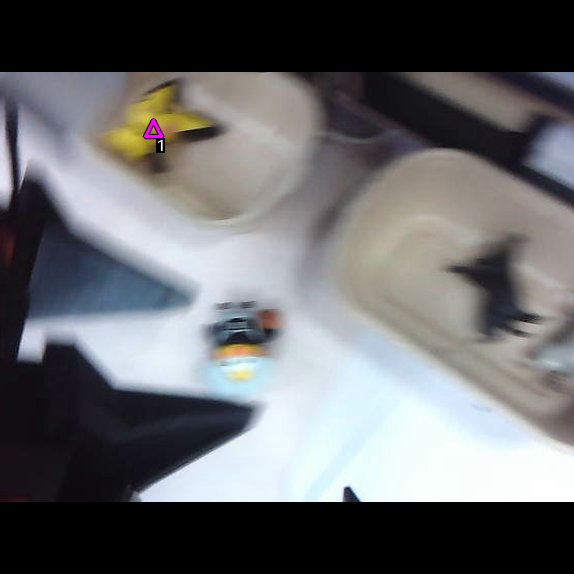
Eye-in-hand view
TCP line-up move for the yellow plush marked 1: 97 mm left / 19 mm up
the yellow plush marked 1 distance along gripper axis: 305 mm
